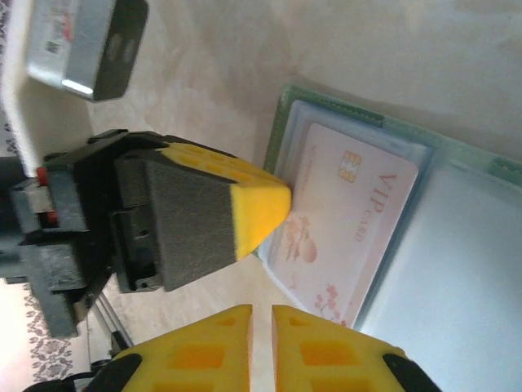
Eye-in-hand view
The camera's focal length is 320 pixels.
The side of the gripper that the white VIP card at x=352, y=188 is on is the right.
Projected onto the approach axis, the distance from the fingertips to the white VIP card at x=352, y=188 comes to 0.05 m.
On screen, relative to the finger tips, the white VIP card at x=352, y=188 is higher.
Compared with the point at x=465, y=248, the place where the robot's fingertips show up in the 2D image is lower.
